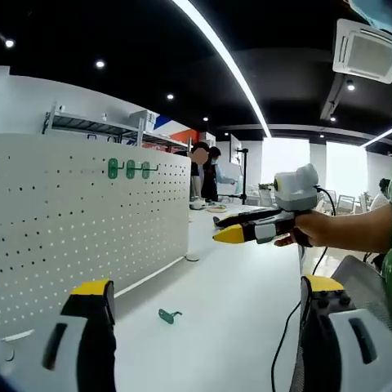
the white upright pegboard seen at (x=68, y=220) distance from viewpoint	0.26 meters
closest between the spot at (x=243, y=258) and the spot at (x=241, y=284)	The spot at (x=241, y=284)
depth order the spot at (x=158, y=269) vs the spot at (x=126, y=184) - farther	The spot at (x=158, y=269)
